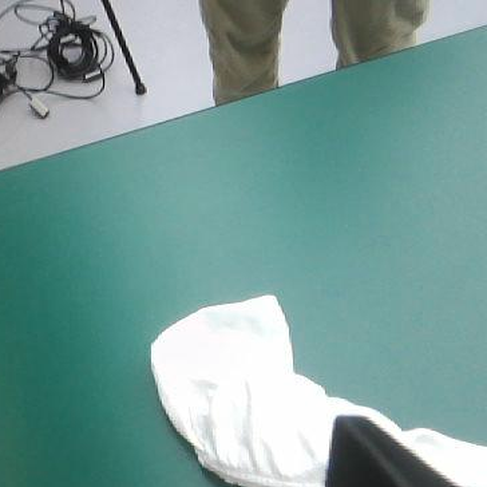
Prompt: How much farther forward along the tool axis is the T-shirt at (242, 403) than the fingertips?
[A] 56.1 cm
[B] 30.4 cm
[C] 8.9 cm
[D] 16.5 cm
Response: B

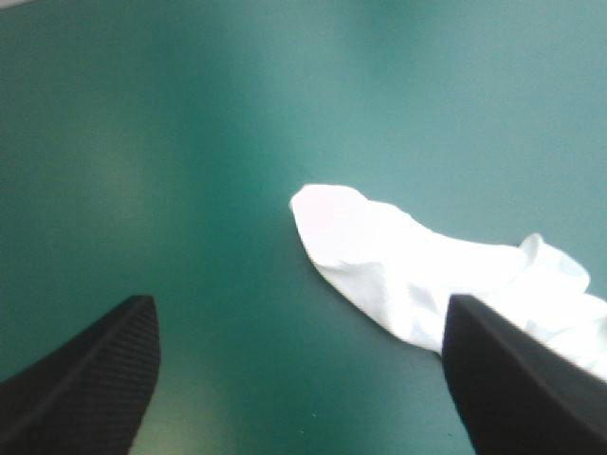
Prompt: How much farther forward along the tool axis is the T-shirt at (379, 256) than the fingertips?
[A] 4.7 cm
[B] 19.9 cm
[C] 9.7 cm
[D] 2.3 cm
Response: B

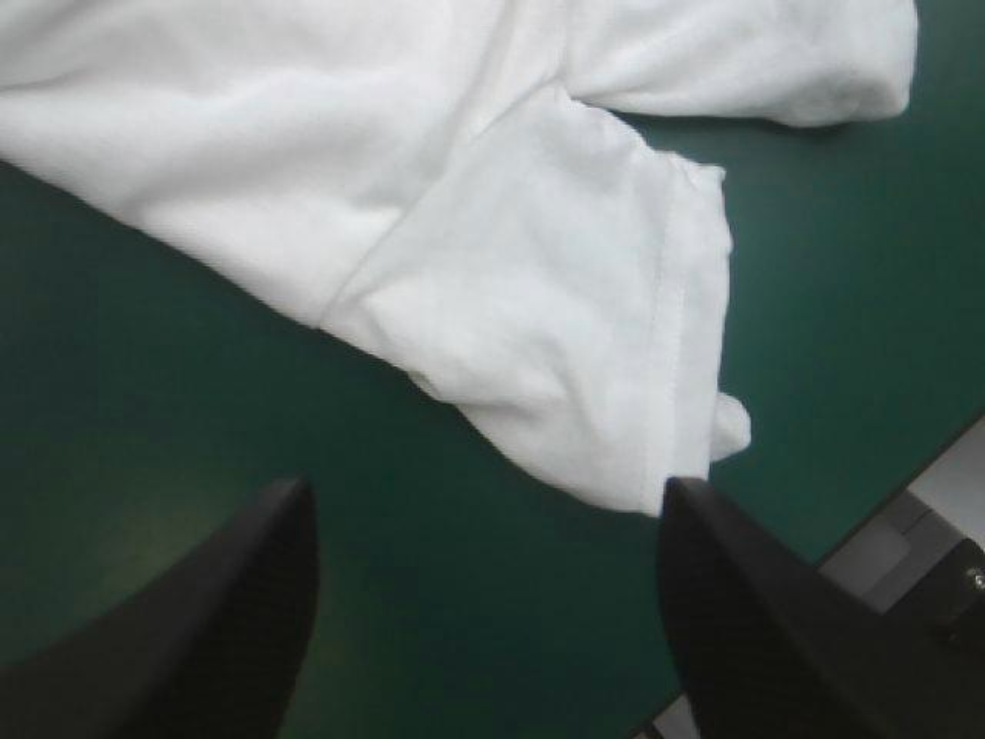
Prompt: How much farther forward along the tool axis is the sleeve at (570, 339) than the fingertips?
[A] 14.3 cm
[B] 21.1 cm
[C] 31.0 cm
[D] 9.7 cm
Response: D

